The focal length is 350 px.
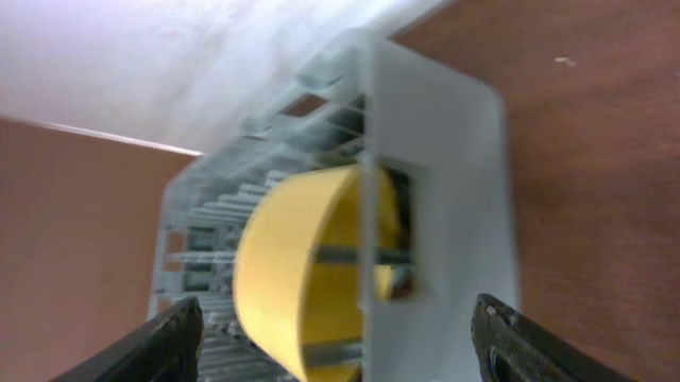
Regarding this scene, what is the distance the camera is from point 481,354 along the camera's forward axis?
0.090 meters

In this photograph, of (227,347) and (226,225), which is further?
(226,225)

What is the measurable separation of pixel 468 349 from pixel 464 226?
0.058 metres

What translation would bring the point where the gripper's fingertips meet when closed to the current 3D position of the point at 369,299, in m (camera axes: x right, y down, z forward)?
(0.012, 0.009, 0.041)

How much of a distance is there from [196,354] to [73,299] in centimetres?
60.2

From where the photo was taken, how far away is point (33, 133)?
0.539 metres

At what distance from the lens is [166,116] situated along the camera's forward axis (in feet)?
1.645

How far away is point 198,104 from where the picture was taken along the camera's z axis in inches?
17.95

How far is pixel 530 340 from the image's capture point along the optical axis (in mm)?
68

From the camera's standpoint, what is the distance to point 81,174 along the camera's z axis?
0.565 metres

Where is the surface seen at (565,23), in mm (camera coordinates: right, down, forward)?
(123, -92, 186)

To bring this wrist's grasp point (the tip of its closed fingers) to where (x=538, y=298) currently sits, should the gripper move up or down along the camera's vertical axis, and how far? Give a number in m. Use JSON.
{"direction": "down", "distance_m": 0.022}

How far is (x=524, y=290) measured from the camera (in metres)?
0.183

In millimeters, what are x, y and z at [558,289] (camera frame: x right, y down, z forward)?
(108, 49, 170)

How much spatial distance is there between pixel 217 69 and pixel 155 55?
61 mm

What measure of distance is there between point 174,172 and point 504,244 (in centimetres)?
61.0

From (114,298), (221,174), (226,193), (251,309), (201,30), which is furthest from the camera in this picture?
(114,298)

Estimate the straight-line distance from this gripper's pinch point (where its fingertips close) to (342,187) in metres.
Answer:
0.082

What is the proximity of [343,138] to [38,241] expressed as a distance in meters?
0.534

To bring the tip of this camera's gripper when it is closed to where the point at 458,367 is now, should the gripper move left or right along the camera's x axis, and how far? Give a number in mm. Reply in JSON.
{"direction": "right", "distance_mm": 54}

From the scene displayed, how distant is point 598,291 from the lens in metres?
0.157

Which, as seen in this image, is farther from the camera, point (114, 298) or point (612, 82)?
point (114, 298)

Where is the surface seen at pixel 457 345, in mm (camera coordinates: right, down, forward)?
(53, 71, 158)

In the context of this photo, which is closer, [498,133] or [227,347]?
[498,133]

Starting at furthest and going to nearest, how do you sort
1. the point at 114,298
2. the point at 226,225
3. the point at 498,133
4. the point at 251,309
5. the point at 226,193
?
1. the point at 114,298
2. the point at 226,225
3. the point at 226,193
4. the point at 498,133
5. the point at 251,309

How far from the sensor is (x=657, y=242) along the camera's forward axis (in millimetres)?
143

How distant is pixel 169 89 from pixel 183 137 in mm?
171
